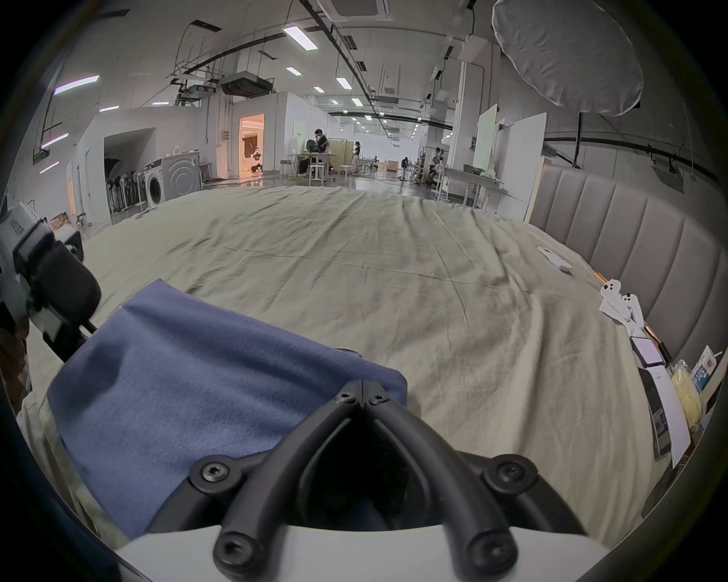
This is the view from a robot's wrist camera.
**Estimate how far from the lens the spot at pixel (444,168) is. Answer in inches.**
The spot at pixel (444,168) sits about 109.2 in away.

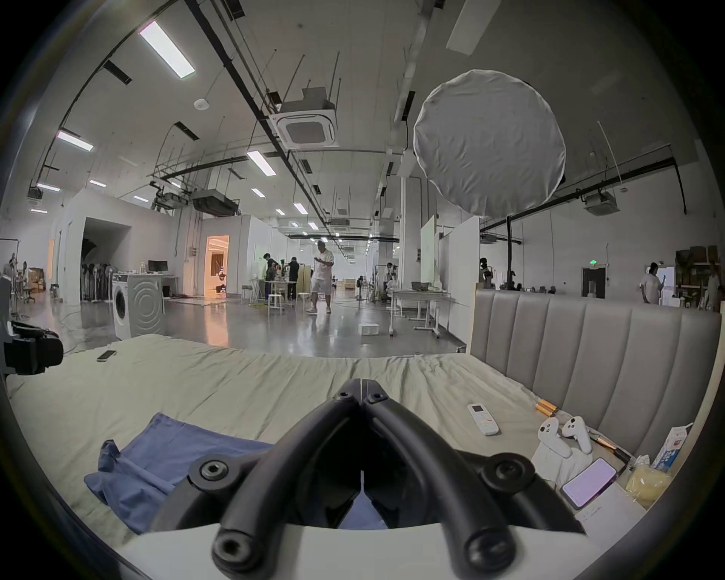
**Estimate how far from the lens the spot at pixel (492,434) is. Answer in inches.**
The spot at pixel (492,434) sits about 15.5 in away.

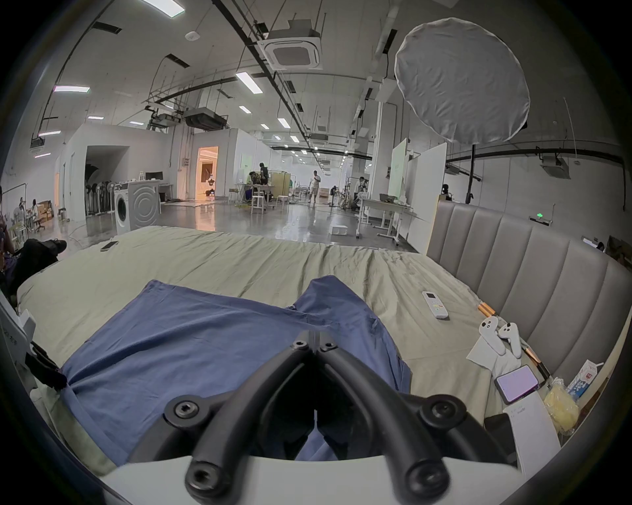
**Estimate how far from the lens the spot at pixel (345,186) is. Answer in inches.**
The spot at pixel (345,186) sits about 269.8 in away.

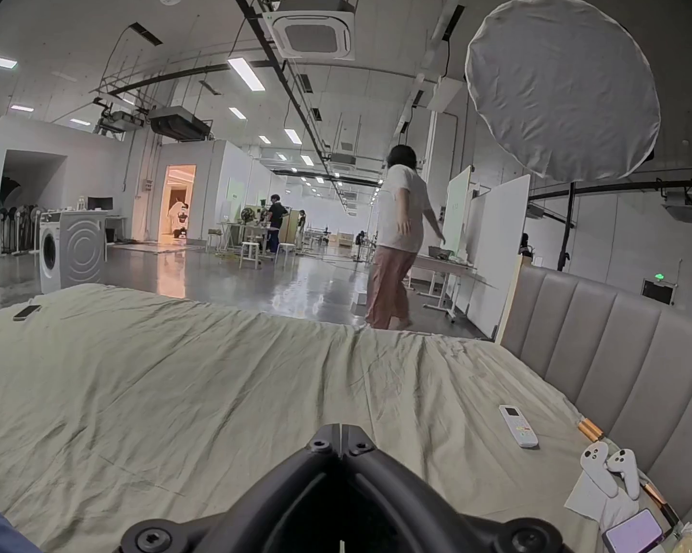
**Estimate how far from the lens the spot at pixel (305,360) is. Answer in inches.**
The spot at pixel (305,360) sits about 25.7 in away.

